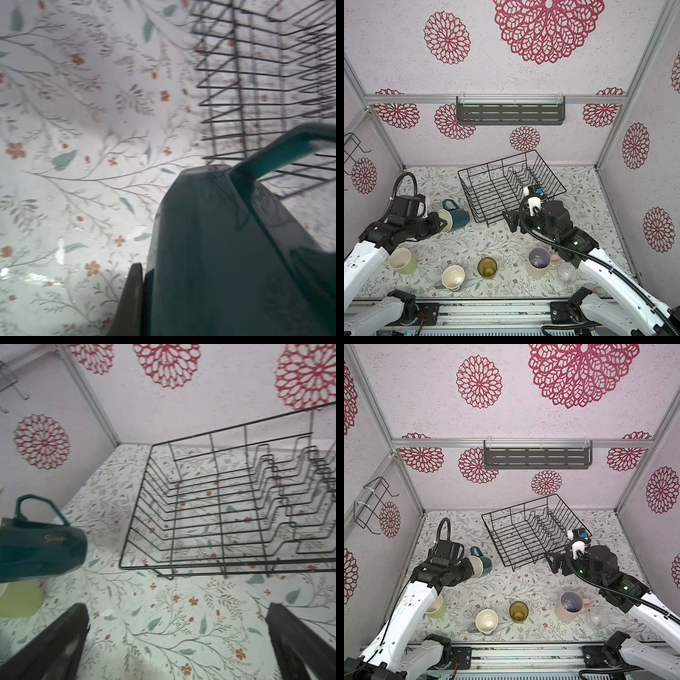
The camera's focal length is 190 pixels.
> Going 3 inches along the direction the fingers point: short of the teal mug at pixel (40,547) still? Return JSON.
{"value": true}
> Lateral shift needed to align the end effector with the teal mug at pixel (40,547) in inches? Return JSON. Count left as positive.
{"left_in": 7.5}
